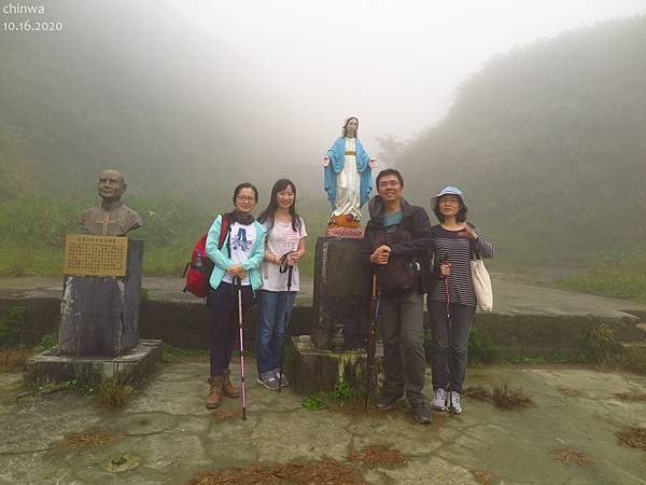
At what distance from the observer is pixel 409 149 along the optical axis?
32.5 meters

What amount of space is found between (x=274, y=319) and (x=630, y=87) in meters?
27.1

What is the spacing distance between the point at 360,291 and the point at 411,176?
25287 millimetres

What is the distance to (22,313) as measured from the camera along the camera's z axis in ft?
17.6

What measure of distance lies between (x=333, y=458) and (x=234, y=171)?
2831 centimetres

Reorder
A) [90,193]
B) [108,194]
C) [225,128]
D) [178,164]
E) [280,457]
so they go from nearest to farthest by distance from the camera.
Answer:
1. [280,457]
2. [108,194]
3. [90,193]
4. [178,164]
5. [225,128]

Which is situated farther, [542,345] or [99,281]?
[542,345]

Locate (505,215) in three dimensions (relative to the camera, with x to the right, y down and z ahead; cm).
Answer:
(889, -134, 2083)

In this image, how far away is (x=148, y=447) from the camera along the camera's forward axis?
307 centimetres

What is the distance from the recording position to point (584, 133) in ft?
72.7

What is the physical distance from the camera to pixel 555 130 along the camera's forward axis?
916 inches

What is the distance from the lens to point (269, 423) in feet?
11.7

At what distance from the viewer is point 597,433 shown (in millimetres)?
3740

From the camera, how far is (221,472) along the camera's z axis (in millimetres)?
2773

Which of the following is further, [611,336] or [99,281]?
[611,336]

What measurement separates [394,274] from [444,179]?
77.7 feet

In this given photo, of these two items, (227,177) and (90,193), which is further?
(227,177)

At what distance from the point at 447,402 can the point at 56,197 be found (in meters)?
16.0

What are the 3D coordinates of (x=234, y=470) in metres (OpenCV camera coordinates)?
(-0.58, 1.49, 2.80)

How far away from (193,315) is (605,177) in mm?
21739

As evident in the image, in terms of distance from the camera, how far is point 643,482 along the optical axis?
296 centimetres

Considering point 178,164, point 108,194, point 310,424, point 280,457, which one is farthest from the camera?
point 178,164

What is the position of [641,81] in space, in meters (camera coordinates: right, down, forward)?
(17.26, -8.73, 23.19)
